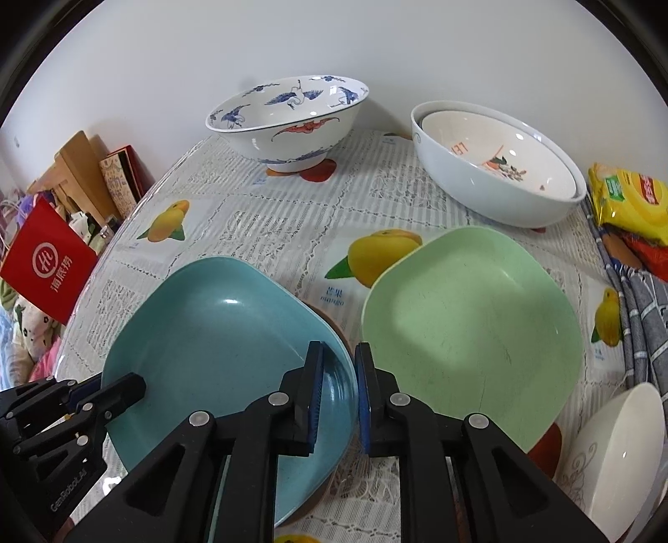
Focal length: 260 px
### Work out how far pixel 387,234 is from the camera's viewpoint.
roughly 200 millimeters

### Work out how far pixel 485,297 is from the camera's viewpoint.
roughly 170 millimeters

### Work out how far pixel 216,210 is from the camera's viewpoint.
roughly 241 millimeters

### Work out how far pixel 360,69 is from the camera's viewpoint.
roughly 251 millimeters

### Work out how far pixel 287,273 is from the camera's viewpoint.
roughly 189 millimeters

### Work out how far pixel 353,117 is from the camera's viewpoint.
roughly 214 millimeters

